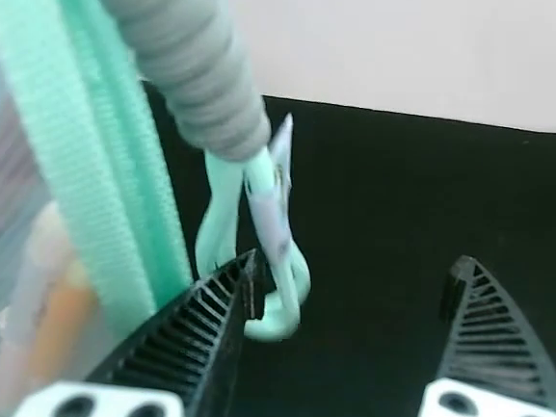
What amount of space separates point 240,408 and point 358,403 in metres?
0.06

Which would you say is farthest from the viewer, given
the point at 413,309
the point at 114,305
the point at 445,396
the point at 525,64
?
the point at 525,64

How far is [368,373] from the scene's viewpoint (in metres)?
0.22

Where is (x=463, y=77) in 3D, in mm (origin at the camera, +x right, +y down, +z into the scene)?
(138, -98, 320)

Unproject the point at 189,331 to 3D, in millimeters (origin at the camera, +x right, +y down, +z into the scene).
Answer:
(-20, 29, 102)

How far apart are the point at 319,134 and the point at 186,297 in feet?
0.85

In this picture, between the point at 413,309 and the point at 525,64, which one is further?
the point at 525,64

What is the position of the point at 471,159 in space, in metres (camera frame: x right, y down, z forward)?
(0.143, -0.036, 0.317)

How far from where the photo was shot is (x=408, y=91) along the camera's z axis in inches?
13.38

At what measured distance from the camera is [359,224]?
0.28 meters

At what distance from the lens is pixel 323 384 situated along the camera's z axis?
21.3 centimetres

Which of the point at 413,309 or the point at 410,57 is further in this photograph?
the point at 410,57

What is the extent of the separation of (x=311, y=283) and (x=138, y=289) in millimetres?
152

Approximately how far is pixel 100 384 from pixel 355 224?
21.8 cm

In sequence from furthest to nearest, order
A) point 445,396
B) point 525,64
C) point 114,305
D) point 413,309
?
1. point 525,64
2. point 413,309
3. point 114,305
4. point 445,396

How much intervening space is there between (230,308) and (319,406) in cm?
12.1

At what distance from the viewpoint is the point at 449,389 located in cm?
7.5

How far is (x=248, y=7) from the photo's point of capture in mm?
333

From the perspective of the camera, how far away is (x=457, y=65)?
31.6 cm

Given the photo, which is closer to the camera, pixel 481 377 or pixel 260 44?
pixel 481 377

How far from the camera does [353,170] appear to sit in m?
0.32

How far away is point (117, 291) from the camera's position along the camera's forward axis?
4.47 inches
